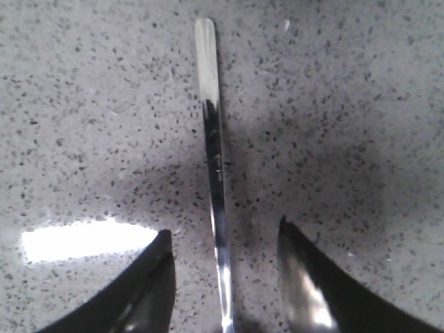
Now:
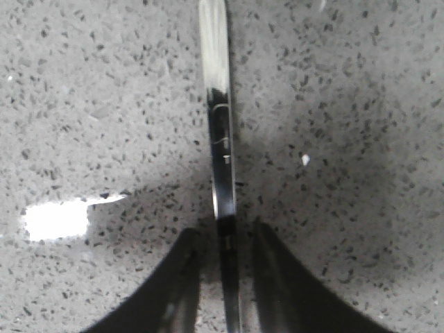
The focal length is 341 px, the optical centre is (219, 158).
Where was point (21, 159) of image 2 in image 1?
[55, 146]
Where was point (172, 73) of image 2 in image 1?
[174, 78]
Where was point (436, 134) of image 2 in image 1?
[378, 121]
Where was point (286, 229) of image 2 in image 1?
[265, 199]
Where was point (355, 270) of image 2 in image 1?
[322, 233]
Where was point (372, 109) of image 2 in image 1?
[328, 103]
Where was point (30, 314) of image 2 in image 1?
[57, 275]
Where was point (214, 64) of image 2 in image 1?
[206, 70]
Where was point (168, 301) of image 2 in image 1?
on the gripper
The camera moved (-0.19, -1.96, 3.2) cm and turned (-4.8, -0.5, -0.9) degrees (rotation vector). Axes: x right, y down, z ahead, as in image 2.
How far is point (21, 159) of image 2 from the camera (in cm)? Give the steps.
Match in image 1: (55, 146)
Lens distortion: small
With the camera's turn undone = (55, 146) rotated by (4.8, 0.5, 0.9) degrees = (58, 115)
Parallax in y = 115 - 159 = -44 px
Pixels from centre = 115 - 158 = -43 px
Depth = (focal length × move down - pixels from centre × move ahead) / parallax = (341 × (-1.96) - (-43) × 3.2) / (-44) = (-668.36 - (-137.6)) / (-44) = -530.76 / (-44) = 12.1 cm
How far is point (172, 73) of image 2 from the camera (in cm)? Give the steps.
Match in image 1: (174, 78)
Lens distortion: small
With the camera's turn undone = (174, 78) rotated by (4.8, 0.5, 0.9) degrees = (178, 47)
Parallax in y = 47 - 73 = -26 px
Pixels from centre = 47 - 158 = -111 px
Depth = (focal length × move down - pixels from centre × move ahead) / parallax = (341 × (-1.96) - (-111) × 3.2) / (-26) = (-668.36 - (-355.2)) / (-26) = -313.16 / (-26) = 12.0 cm
